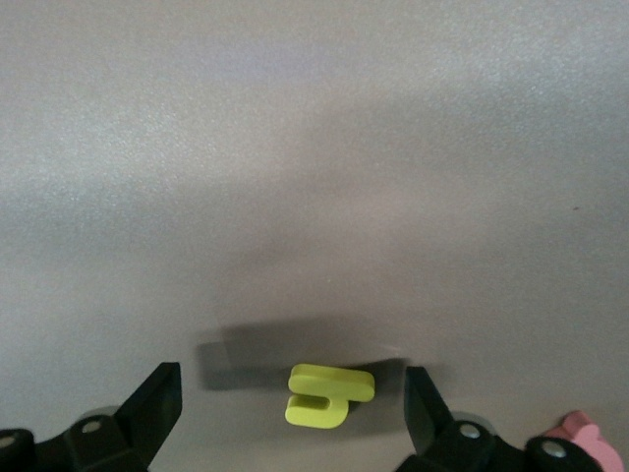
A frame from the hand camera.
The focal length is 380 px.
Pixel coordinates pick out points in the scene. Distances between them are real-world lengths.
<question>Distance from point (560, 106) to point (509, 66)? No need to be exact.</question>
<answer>2 centimeters.</answer>
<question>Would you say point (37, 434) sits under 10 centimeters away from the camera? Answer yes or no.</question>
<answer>No.</answer>
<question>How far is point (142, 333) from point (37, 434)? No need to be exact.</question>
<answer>7 centimeters.</answer>
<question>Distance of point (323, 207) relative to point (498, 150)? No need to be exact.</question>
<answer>6 centimeters.</answer>
